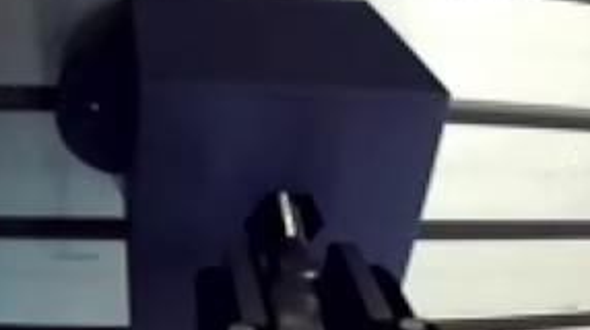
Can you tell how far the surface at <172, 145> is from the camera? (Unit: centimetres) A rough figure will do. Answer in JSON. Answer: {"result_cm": 18}
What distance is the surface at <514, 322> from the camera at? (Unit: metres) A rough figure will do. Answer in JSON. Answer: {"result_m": 0.34}
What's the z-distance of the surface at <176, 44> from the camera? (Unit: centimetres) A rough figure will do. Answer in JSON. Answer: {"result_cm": 20}
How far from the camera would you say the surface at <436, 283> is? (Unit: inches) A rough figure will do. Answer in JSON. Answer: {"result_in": 12}
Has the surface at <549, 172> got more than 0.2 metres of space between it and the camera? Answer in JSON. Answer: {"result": true}
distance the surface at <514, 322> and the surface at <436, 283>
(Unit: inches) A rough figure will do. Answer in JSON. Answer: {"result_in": 2}
